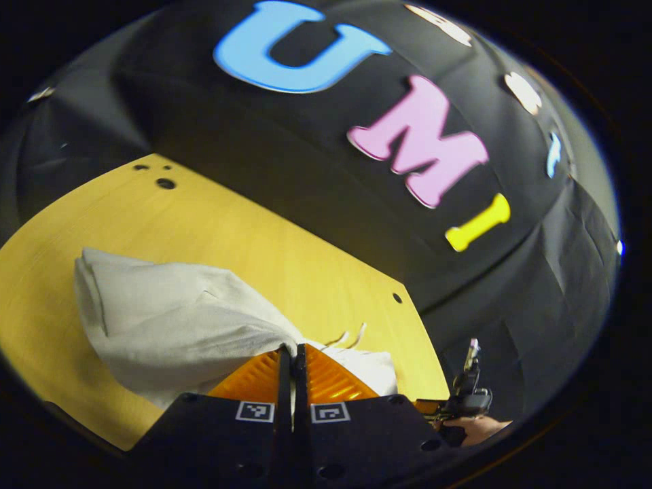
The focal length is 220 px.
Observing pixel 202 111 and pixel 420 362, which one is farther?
pixel 420 362

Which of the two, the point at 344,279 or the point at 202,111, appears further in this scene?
the point at 344,279

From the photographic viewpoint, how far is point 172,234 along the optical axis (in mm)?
327

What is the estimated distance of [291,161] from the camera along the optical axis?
0.391 meters

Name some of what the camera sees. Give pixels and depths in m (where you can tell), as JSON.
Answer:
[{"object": "white trousers", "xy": [166, 319]}, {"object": "black cloth wall", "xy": [267, 136], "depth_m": 0.344}, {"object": "yellow wooden table", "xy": [240, 231], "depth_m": 0.466}]

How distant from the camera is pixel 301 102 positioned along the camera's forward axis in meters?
0.293

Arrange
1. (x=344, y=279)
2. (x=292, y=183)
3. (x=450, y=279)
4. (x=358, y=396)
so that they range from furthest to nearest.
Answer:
(x=450, y=279)
(x=344, y=279)
(x=292, y=183)
(x=358, y=396)

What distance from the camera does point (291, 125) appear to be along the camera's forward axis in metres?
0.329

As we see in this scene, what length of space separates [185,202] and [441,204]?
0.607 meters

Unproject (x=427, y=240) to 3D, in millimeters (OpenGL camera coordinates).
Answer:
(291, 13, -574)

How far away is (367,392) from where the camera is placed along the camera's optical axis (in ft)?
0.235

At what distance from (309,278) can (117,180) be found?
537 millimetres

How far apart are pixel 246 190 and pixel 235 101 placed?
0.233m

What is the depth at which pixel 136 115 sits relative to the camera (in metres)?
0.248

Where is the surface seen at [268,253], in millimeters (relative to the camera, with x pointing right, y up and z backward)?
(-127, -23, -470)

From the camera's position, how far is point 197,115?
0.949ft

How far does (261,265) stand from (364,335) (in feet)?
0.940

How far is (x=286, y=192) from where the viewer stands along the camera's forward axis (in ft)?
1.507
